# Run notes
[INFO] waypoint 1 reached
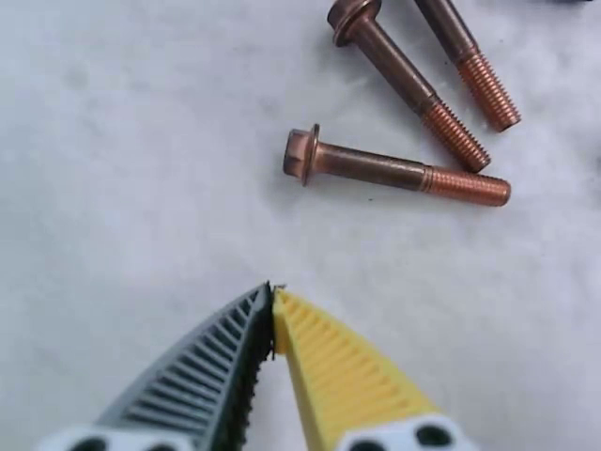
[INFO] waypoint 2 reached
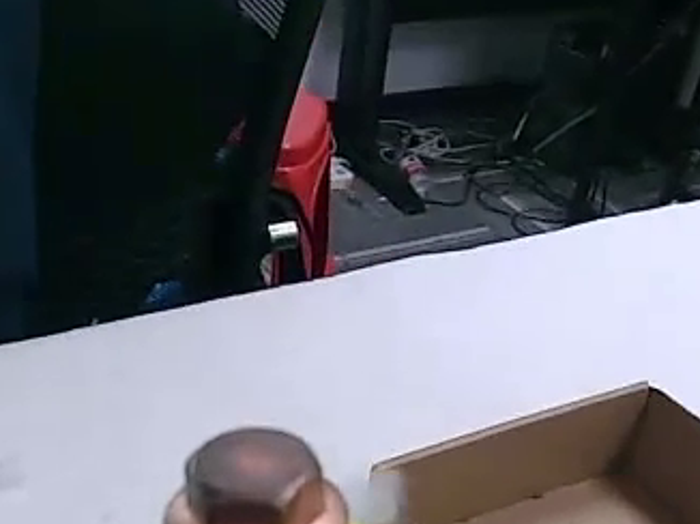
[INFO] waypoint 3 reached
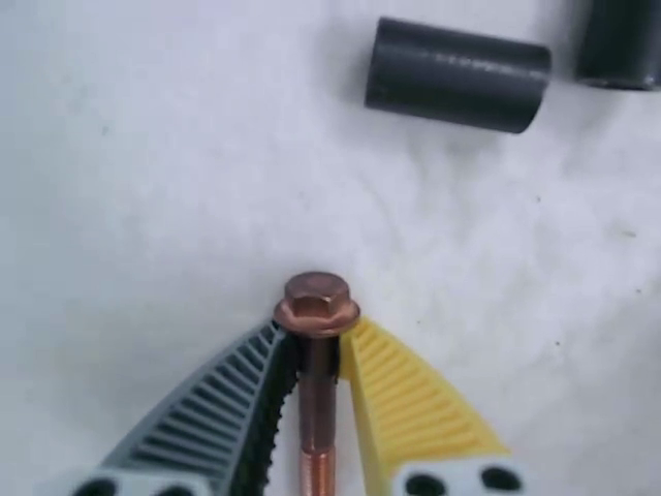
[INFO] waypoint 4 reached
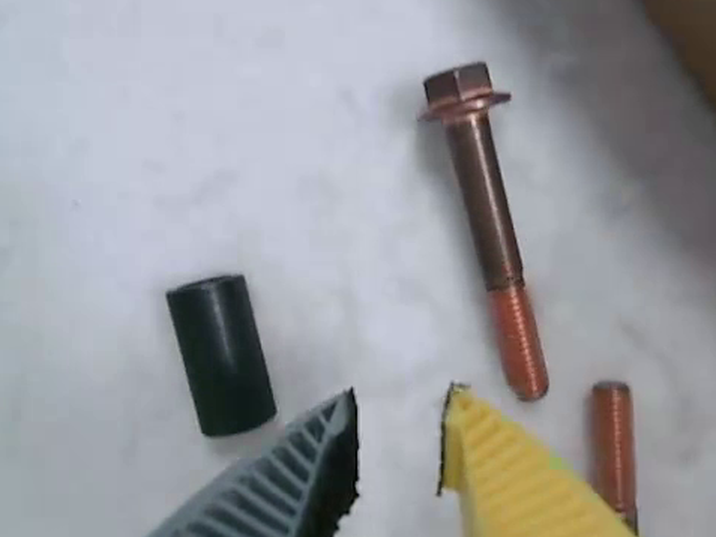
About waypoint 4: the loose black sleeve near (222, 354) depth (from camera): 6 in.
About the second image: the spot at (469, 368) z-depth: 21 in.
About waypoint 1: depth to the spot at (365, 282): 6 in.
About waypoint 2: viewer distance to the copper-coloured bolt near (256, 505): 4 in.
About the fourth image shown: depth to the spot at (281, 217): 7 in.
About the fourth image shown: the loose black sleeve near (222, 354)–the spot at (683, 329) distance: 4 in.
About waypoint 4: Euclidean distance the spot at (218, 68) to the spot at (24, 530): 5 in.
